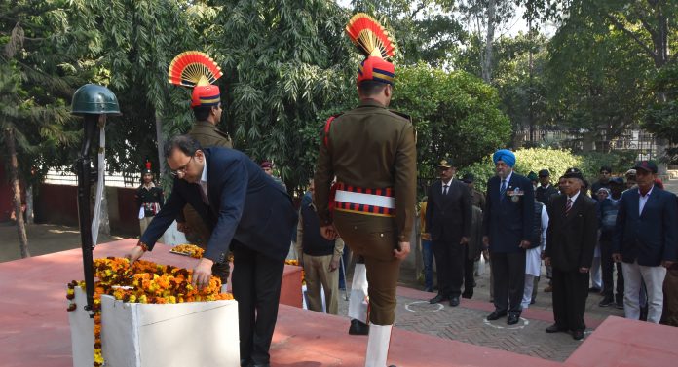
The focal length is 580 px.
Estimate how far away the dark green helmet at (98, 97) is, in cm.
324.8
